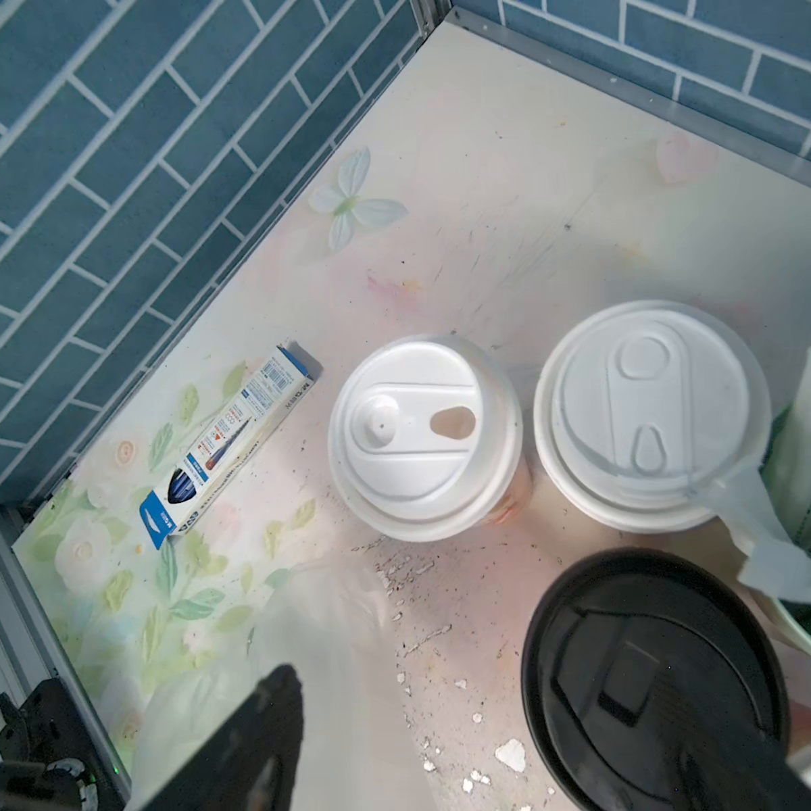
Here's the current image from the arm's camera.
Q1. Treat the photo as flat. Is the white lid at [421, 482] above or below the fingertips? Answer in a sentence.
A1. The white lid at [421, 482] appears above the fingertips in the photo.

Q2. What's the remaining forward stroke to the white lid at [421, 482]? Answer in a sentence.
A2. The approach depth from the fingertips to the white lid at [421, 482] is about 0.100 metres.

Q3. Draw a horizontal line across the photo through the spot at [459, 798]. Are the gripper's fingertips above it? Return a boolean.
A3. True.

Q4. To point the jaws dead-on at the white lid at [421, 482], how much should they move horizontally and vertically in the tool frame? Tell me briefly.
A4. It's 0.020 metres left and 0.021 metres down.

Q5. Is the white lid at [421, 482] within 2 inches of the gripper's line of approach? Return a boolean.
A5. True

